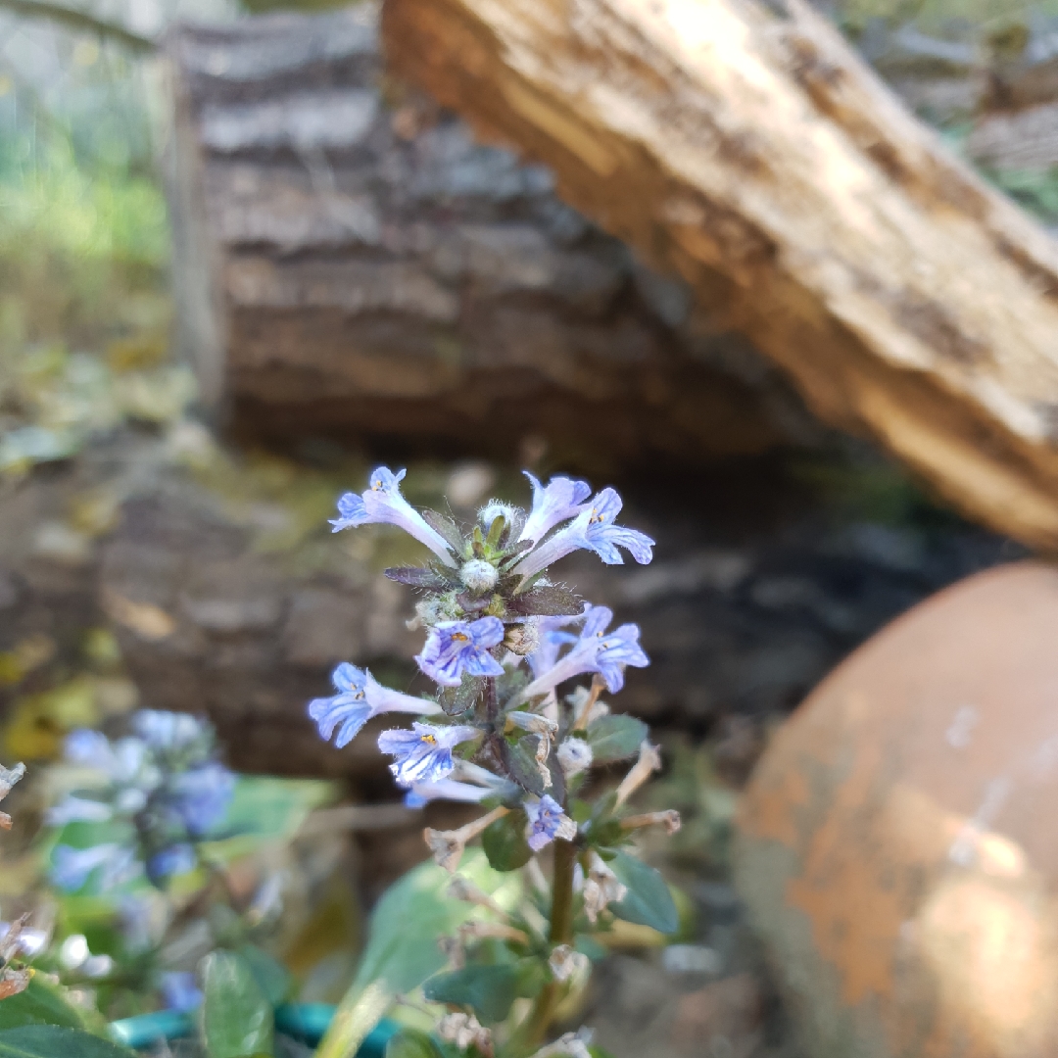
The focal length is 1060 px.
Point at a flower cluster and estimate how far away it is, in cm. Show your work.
Position in the image: (516, 745)
Edge pixels: (491, 504), (546, 1055)
Span in the image = √((546 - 491)² + (1055 - 504)²) = 554 px
Actual span ≈ 7.6 cm
Depth = focal length × actual span / span in the image = 1060 × 7.6 / 554 = 14.5 cm
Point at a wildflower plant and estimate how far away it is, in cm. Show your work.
Position in the image: (168, 882)
Edge pixels: (146, 710), (210, 1056)
Span in the image = √((210 - 146)² + (1056 - 710)²) = 352 px
Actual span ≈ 7.2 cm
Depth = focal length × actual span / span in the image = 1060 × 7.2 / 352 = 21.7 cm
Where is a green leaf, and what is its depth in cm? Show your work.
Position in the image: (264, 814)
Edge pixels: (202, 848), (330, 782)
Span in the image = √((330 - 202)² + (848 - 782)²) = 144 px
Actual span ≈ 3.5 cm
Depth = focal length × actual span / span in the image = 1060 × 3.5 / 144 = 25.8 cm
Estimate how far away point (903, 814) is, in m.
0.206
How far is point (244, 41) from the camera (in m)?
0.315
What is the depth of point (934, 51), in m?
0.274
